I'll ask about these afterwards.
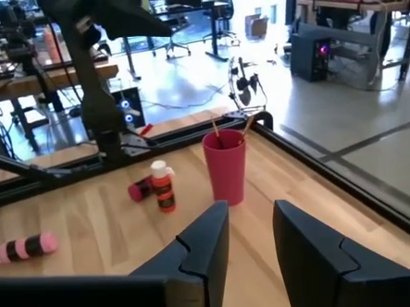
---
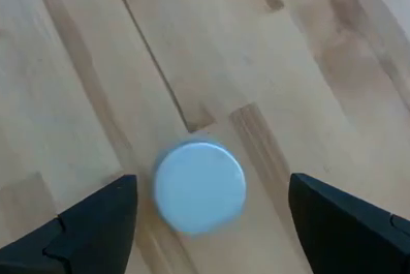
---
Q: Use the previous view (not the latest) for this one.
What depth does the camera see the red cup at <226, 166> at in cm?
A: 52.4 cm
